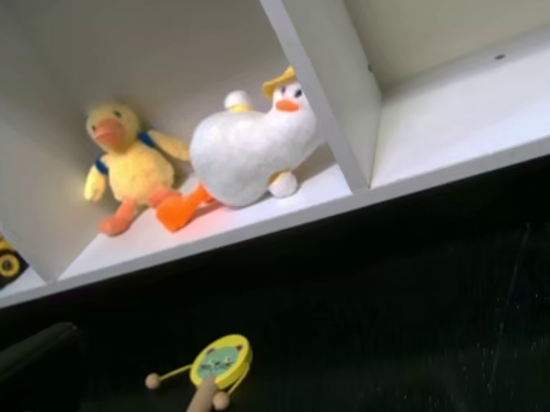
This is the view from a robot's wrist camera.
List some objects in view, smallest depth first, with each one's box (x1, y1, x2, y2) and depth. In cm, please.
- white plush duck: [158, 67, 318, 232], 35.0 cm
- yellow plush duck: [84, 102, 189, 236], 46.8 cm

